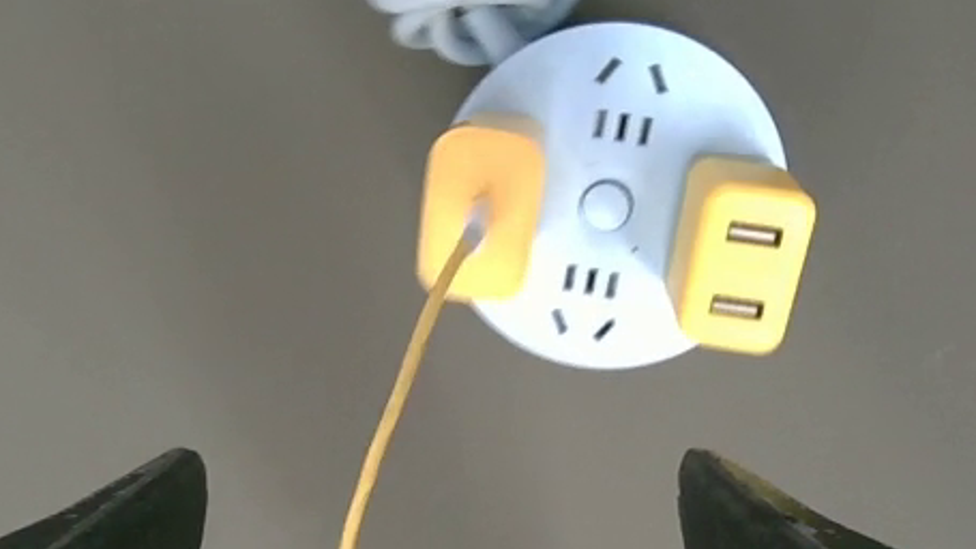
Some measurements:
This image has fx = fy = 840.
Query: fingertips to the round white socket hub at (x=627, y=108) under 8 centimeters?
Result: no
